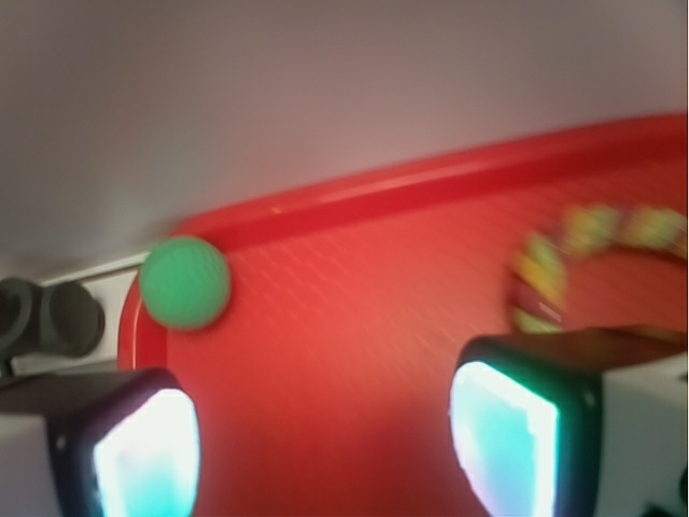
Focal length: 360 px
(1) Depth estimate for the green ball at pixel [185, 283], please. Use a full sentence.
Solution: As far as I can tell, the green ball at pixel [185, 283] is 147 millimetres from the camera.
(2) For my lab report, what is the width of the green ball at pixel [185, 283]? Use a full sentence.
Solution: The width of the green ball at pixel [185, 283] is 39 millimetres.
